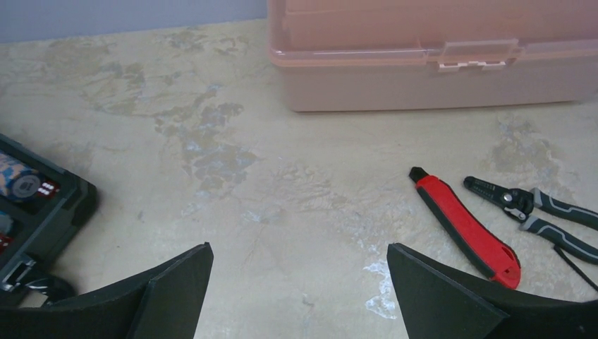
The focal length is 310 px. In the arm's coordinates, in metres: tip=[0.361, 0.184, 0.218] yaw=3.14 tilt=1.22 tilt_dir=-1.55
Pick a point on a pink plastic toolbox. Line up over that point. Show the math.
Pink plastic toolbox: pixel (368, 54)
Going straight down, the gripper lands at: (316, 295)
Error right in the picture ≈ 0.065 m
Error up in the picture ≈ 0.216 m
Picture right, in the arm's axes = (cos(yaw), sin(yaw)) = (cos(3.14), sin(3.14)) = (-1.000, 0.002)
Picture up, in the arm's axes = (-sin(yaw), cos(yaw)) = (-0.002, -1.000)
Move = error right · picture right + error up · picture up = 0.065 · (-1.000, 0.002) + 0.216 · (-0.002, -1.000) = (-0.065, -0.216) m
Goal = tip + move = (0.361, 0.184) + (-0.065, -0.216) = (0.296, -0.032) m
Length of the move = √((-0.065)² + (-0.216)²) = 0.226 m
Lined up before the move (within 0.02 m)? 0.226 ≥ 0.02, so no
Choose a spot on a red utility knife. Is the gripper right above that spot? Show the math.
Red utility knife: pixel (491, 256)
Going straight down, the gripper lands at: (316, 295)
Error right in the picture ≈ 0.183 m
Error up in the picture ≈ 0.031 m
Picture right, in the arm's axes = (cos(yaw), sin(yaw)) = (cos(3.14), sin(3.14)) = (-1.000, 0.002)
Picture up, in the arm's axes = (-sin(yaw), cos(yaw)) = (-0.002, -1.000)
Move = error right · picture right + error up · picture up = 0.183 · (-1.000, 0.002) + 0.031 · (-0.002, -1.000) = (-0.183, -0.031) m
Goal = tip + move = (0.361, 0.184) + (-0.183, -0.031) = (0.178, 0.153) m
Length of the move = √((-0.183)² + (-0.031)²) = 0.186 m
Lined up (within 0.02 m)? 0.186 ≥ 0.02, so no
